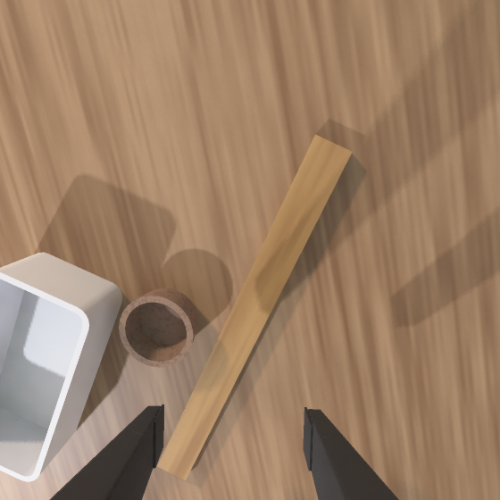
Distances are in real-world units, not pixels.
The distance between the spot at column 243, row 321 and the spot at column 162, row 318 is 3.8cm.
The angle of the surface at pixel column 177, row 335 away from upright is 90 deg.
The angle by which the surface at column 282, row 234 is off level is 0 deg.
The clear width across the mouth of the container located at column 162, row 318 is 2.7cm.
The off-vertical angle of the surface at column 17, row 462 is 0 deg.
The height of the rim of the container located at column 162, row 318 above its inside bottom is 1.3cm.
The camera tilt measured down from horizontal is 75 deg.
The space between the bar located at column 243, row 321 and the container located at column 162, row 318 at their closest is 1.0cm.
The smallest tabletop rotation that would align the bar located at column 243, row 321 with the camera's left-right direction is 66 deg.
